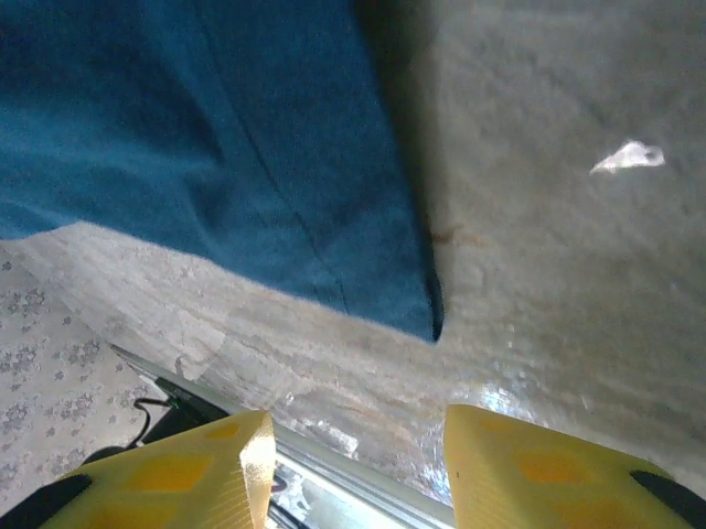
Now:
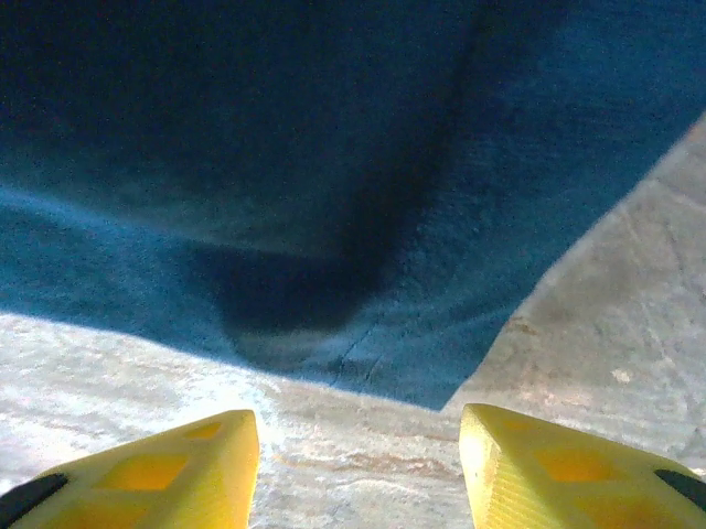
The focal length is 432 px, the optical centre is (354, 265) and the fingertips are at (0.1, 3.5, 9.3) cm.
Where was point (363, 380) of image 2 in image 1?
[343, 304]
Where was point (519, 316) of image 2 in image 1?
[459, 224]
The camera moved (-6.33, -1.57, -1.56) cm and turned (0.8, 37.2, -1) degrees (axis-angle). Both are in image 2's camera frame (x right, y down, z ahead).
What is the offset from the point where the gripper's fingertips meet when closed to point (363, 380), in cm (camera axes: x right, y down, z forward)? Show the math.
In image 1: (343, 304)
Lens distortion: small
With the camera's turn undone = (343, 304) rotated by (-0.8, -37.2, 1) degrees = (7, 319)
Disparity in x = 7 - 363 = -356 px
Pixels from centre = 7 - 354 = -347 px
Depth = (focal length · move right - pixels from centre · move ahead) / disparity = (432 · (-6.33) - (-347) · (-1.56)) / (-356) = (-2734.56 - 541.32) / (-356) = -3275.88 / (-356) = 9.2 cm
Right of the camera = (x - centre x) · depth / focal length = (363 - 354) · 9.2 / 432 = 0.2 cm
Down from the camera = (y - centre y) · depth / focal length = (380 - 265) · 9.2 / 432 = 2.4 cm
From the fingertips = (right, down, depth) - fingertips = (0.2, 2.4, 9.2) - (0.1, 3.5, 9.3) = (0.1, -1.1, -0.1) cm
Would the fingertips close on that exact spot? maybe
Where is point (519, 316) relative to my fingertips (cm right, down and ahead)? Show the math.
In image 1: (459, 224)
Lens distortion: small
With the camera's turn undone = (459, 224) rotated by (-0.8, -37.2, 1) degrees = (167, 227)
Disparity in x = 167 - 519 = -352 px
Pixels from centre = 167 - 354 = -187 px
Depth = (focal length · move right - pixels from centre · move ahead) / disparity = (432 · (-6.33) - (-187) · (-1.56)) / (-352) = (-2734.56 - 291.72) / (-352) = -3026.28 / (-352) = 8.6 cm
Right of the camera = (x - centre x) · depth / focal length = (519 - 354) · 8.6 / 432 = 3.3 cm
Down from the camera = (y - centre y) · depth / focal length = (316 - 265) · 8.6 / 432 = 1.0 cm
From the fingertips = (right, down, depth) - fingertips = (3.3, 1.0, 8.6) - (0.1, 3.5, 9.3) = (3.2, -2.5, -0.7) cm
Would the fingertips close on that exact spot? no
